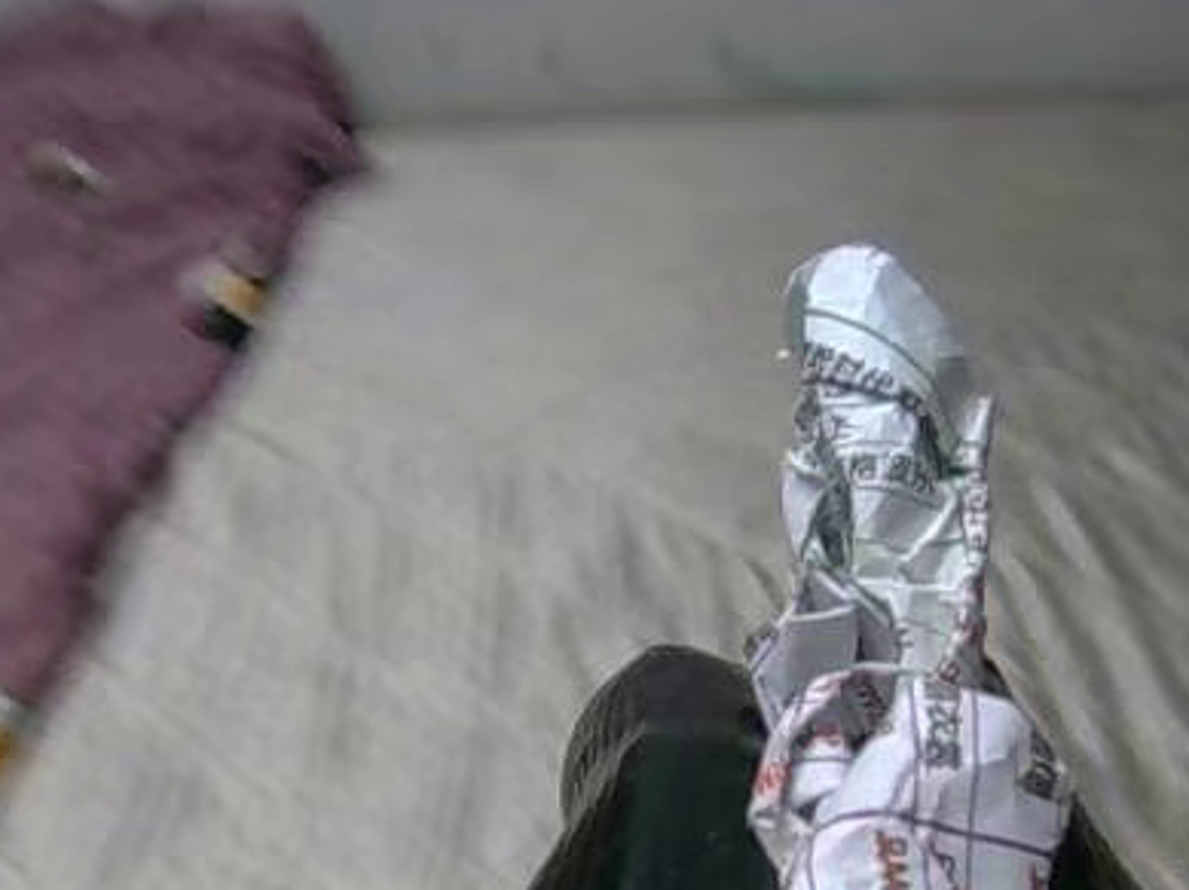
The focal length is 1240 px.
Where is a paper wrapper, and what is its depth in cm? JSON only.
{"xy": [933, 763], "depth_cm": 6.4}
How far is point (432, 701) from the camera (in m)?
0.605
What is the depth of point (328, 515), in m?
0.735
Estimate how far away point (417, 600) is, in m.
0.668
